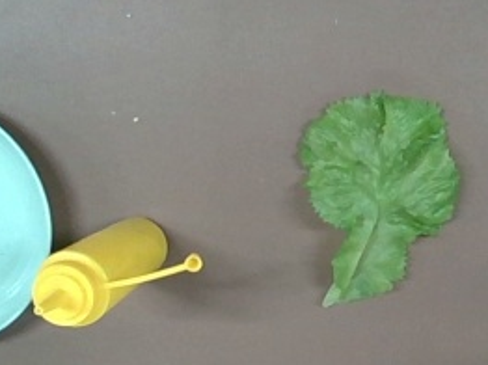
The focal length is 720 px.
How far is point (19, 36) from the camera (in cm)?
54.7
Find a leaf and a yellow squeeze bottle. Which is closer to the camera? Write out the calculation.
Leaf: pixel (382, 175), depth ≈ 53.8 cm
Yellow squeeze bottle: pixel (90, 276), depth ≈ 42.9 cm
Comparison: 42.9 < 53.8
Closer to the camera: yellow squeeze bottle
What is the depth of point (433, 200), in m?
0.54
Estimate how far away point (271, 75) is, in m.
0.54
